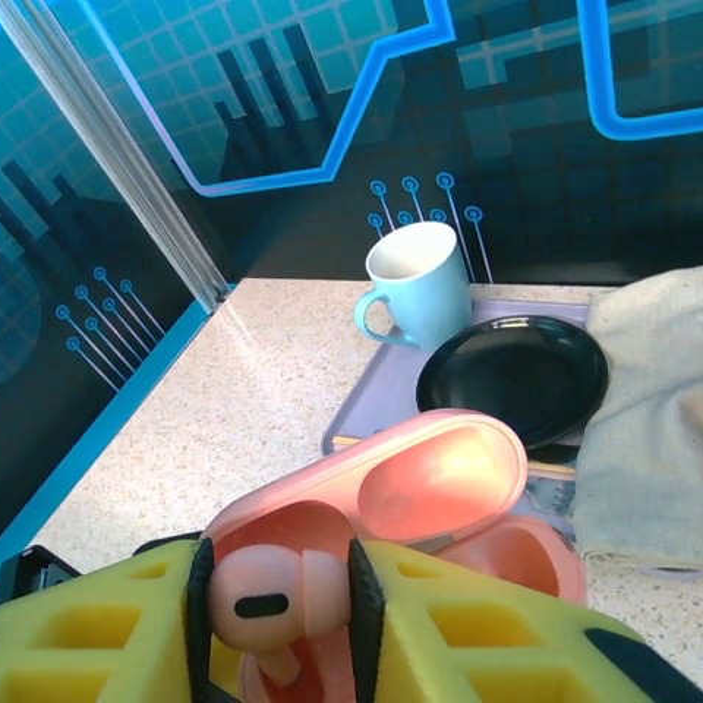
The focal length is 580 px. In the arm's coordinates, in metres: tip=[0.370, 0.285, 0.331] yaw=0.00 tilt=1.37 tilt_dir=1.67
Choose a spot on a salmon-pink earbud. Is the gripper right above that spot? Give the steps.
Salmon-pink earbud: pixel (271, 593)
Spot straight below the gripper: (281, 570)
Error right in the image ≈ 0.003 m
Error up in the image ≈ -0.010 m
Image right, in the arm's axes = (cos(yaw), sin(yaw)) = (cos(0.00), sin(0.00)) = (1.000, 0.000)
Image up, in the arm's axes = (-sin(yaw), cos(yaw)) = (0.000, 1.000)
Move = error right × image right + error up × image up = 0.003 × (1.000, 0.000) + (-0.010) × (0.000, 1.000) = (0.003, -0.010) m
New position = tip + move = (0.370, 0.285) + (0.003, -0.010) = (0.373, 0.275) m
Length of the move = √(0.003² + (-0.010)²) = 0.010 m
Lined up (within 0.02 m)? 0.010 < 0.02, so yes
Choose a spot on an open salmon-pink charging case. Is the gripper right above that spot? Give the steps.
Open salmon-pink charging case: pixel (432, 476)
Spot straight below the gripper: (281, 570)
Error right in the image ≈ 0.026 m
Error up in the image ≈ 0.013 m
Image right, in the arm's axes = (cos(yaw), sin(yaw)) = (cos(0.00), sin(0.00)) = (1.000, 0.000)
Image up, in the arm's axes = (-sin(yaw), cos(yaw)) = (0.000, 1.000)
Move = error right × image right + error up × image up = 0.026 × (1.000, 0.000) + 0.013 × (0.000, 1.000) = (0.026, 0.013) m
New position = tip + move = (0.370, 0.285) + (0.026, 0.013) = (0.396, 0.298) m
Length of the move = √(0.026² + 0.013²) = 0.029 m
Lined up (within 0.02 m)? 0.029 ≥ 0.02, so no
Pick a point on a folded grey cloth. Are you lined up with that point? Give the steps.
Folded grey cloth: pixel (659, 426)
Spot straight below the gripper: (281, 570)
Error right in the image ≈ 0.141 m
Error up in the image ≈ 0.201 m
Image right, in the arm's axes = (cos(yaw), sin(yaw)) = (cos(0.00), sin(0.00)) = (1.000, 0.000)
Image up, in the arm's axes = (-sin(yaw), cos(yaw)) = (0.000, 1.000)
Move = error right × image right + error up × image up = 0.141 × (1.000, 0.000) + 0.201 × (0.000, 1.000) = (0.141, 0.201) m
New position = tip + move = (0.370, 0.285) + (0.141, 0.201) = (0.511, 0.486) m
Length of the move = √(0.141² + 0.201²) = 0.246 m
Lined up (within 0.02 m)? 0.246 ≥ 0.02, so no
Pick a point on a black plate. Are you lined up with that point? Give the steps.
Black plate: pixel (513, 377)
Spot straight below the gripper: (281, 570)
Error right in the image ≈ 0.077 m
Error up in the image ≈ 0.313 m
Image right, in the arm's axes = (cos(yaw), sin(yaw)) = (cos(0.00), sin(0.00)) = (1.000, 0.000)
Image up, in the arm's axes = (-sin(yaw), cos(yaw)) = (0.000, 1.000)
Move = error right × image right + error up × image up = 0.077 × (1.000, 0.000) + 0.313 × (0.000, 1.000) = (0.077, 0.313) m
New position = tip + move = (0.370, 0.285) + (0.077, 0.313) = (0.447, 0.598) m
Length of the move = √(0.077² + 0.313²) = 0.322 m
Lined up (within 0.02 m)? 0.322 ≥ 0.02, so no
